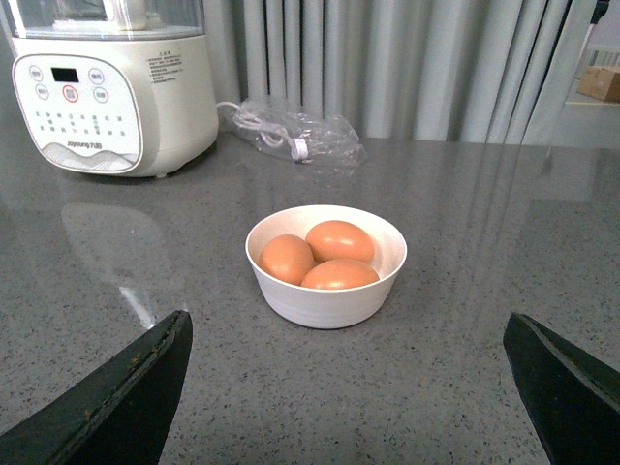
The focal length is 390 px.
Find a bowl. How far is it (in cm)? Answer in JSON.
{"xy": [320, 309], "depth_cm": 25.2}
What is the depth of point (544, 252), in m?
0.365
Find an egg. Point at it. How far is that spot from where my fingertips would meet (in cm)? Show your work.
Where the fingertips would meet: pixel (341, 324), depth: about 10.0 cm
Egg: pixel (341, 273), depth: about 25.7 cm
Forward = object depth - fingertip depth = 25.7 - 10.0 = 15.7 cm
Right of the fingertips: about 1.3 cm
Down from the fingertips: about 0.2 cm
Straight-line distance = sqrt(forward^2 + right^2 + down^2) = sqrt(15.7^2 + 1.3^2 + 0.2^2) = 15.8 cm
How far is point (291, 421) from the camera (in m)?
0.210
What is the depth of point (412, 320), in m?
0.281
